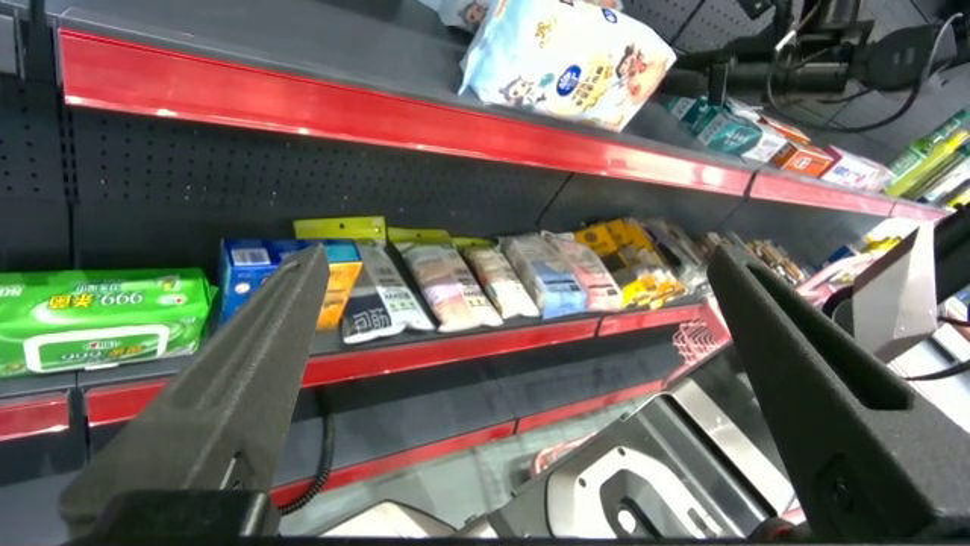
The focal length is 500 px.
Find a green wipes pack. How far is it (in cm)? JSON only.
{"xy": [85, 319], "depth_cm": 51.4}
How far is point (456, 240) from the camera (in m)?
1.012
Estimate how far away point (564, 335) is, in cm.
103.5
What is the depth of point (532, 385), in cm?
143.1
